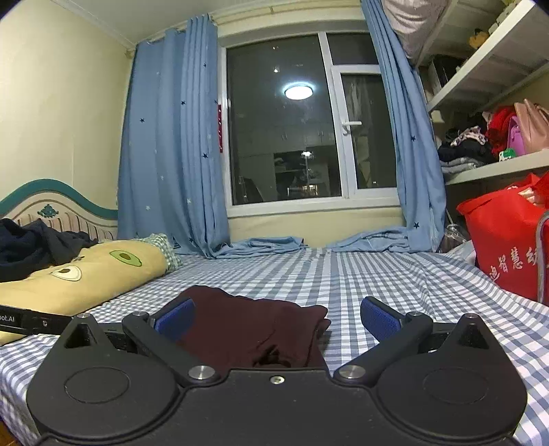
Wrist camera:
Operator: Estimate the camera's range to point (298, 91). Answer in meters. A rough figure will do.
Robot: It's about 1.67 m away.
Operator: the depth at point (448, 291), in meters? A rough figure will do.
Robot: I'd estimate 0.57 m.
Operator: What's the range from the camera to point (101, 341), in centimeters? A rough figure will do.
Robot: That's 6 cm.
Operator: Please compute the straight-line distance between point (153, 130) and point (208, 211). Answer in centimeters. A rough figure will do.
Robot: Looks like 84 cm.
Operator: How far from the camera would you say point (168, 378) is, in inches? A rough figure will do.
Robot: It's 2 in away.
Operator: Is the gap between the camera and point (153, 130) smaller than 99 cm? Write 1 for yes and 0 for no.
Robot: 0
